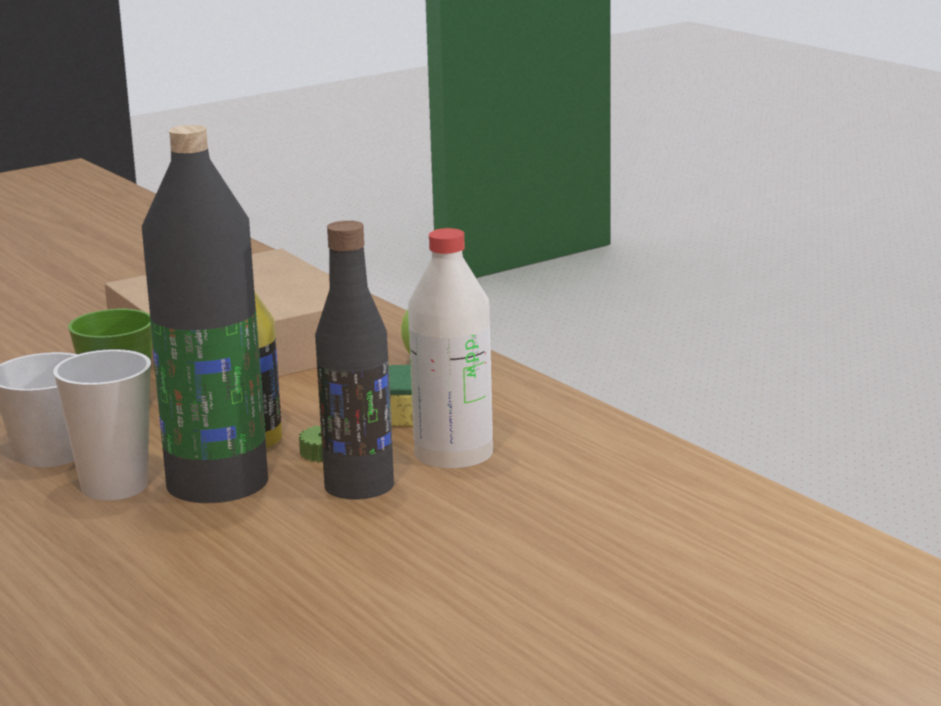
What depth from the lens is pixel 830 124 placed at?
611.0cm

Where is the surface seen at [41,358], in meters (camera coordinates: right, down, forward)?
(-0.389, 0.005, 1.669)

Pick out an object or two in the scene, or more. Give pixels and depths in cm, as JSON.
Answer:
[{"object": "cup", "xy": [34, 410], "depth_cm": 159.6}]

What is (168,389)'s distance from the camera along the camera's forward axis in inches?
59.89

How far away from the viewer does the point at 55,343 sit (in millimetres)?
1925

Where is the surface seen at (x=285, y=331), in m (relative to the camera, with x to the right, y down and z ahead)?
(-0.182, -0.021, 1.806)

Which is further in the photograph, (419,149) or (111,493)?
(419,149)

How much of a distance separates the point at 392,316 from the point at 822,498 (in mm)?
1648

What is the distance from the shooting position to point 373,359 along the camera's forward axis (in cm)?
150.8

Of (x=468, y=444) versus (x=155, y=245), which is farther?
(x=468, y=444)

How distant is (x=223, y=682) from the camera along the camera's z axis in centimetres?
127.2

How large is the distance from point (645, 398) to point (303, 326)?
7.084 ft

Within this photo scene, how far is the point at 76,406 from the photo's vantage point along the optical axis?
4.994 ft

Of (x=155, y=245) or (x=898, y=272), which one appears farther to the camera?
(x=898, y=272)

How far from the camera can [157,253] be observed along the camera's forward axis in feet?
4.853

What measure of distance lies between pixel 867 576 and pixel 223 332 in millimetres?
546

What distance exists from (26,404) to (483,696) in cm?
55.8

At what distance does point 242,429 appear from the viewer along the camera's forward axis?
153.6 cm
